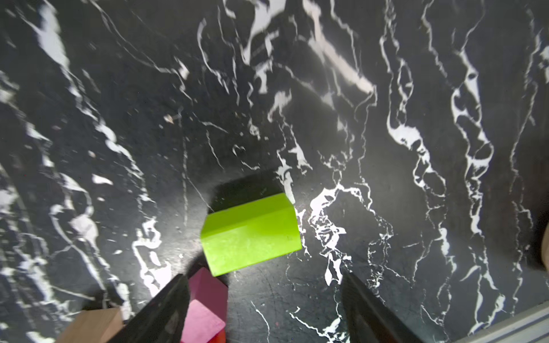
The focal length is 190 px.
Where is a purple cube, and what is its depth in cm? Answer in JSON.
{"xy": [206, 313], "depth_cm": 12.7}
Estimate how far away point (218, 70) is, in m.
0.125
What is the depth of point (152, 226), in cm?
14.1
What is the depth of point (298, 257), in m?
0.163
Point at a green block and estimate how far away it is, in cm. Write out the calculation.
Location: (248, 233)
Endpoints: (203, 248), (296, 220)
Size in pixels = sqrt((296 - 203)^2 + (248 - 220)^2) = 97 px
Real size: about 6.0 cm
Distance = focal length * real size / size in pixels = 190 * 6.0 / 97 = 11.8 cm
